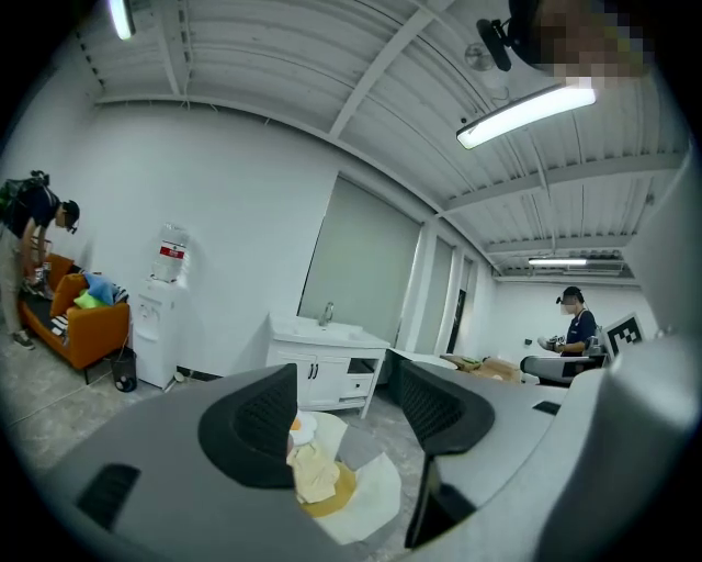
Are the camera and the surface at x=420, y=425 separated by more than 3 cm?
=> yes
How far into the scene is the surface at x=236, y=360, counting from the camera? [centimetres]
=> ~125.9 cm
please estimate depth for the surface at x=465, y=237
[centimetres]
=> ~290.0 cm
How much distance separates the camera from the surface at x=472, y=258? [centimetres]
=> ~326.0 cm
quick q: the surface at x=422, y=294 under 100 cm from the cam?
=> no
